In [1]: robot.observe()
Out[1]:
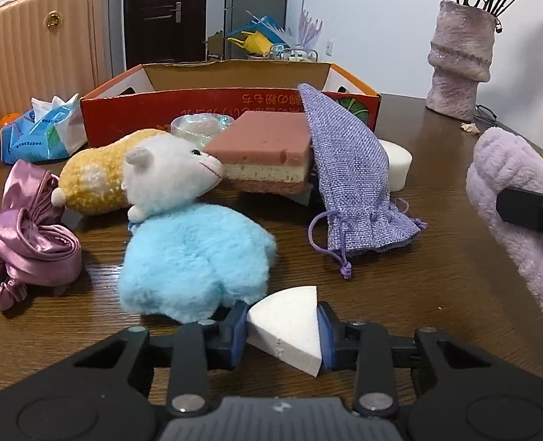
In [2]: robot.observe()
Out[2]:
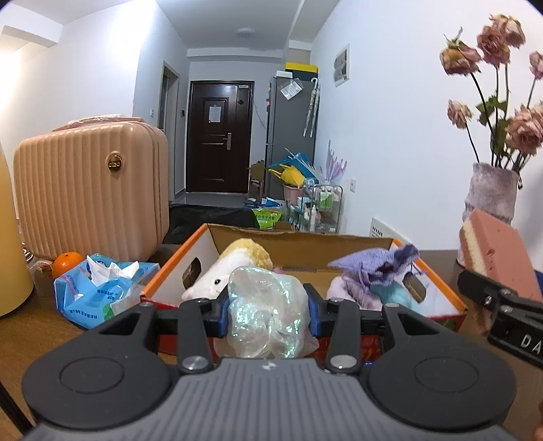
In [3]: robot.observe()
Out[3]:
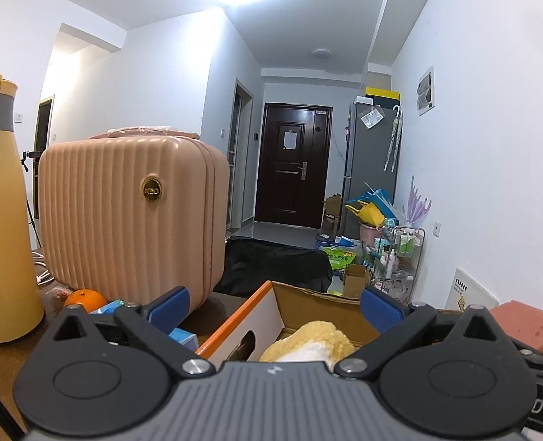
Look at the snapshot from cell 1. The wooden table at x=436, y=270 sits 20.5 cm from the camera.
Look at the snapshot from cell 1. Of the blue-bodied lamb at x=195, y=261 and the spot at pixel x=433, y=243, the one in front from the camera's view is the blue-bodied lamb at x=195, y=261.
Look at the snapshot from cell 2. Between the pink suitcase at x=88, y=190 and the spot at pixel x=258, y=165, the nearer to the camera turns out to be the pink suitcase at x=88, y=190.
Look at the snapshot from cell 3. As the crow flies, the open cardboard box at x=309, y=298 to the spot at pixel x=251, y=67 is 403.1 cm.
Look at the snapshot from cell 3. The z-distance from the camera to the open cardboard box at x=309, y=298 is 32.0 cm.
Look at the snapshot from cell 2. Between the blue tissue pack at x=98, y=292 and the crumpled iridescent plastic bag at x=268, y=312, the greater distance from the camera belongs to the blue tissue pack.
